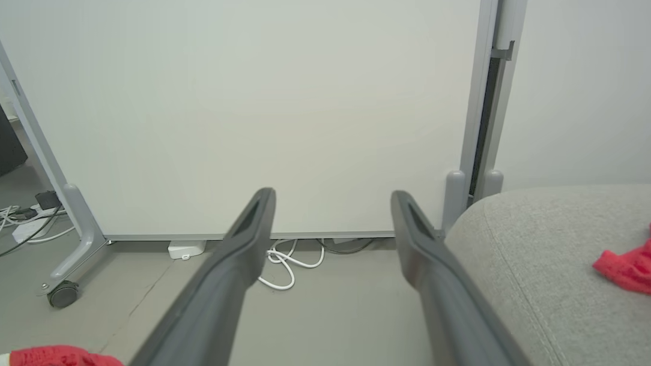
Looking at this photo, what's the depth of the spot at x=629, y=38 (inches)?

approximately 18.8 inches

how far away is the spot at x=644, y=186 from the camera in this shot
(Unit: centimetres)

approximately 34.4 centimetres

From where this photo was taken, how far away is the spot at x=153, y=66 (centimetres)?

approximately 59.3 centimetres

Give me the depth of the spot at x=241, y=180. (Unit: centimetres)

approximately 70.4 centimetres

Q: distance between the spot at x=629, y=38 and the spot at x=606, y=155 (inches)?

approximately 9.3 inches

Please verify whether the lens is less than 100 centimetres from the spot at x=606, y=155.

yep

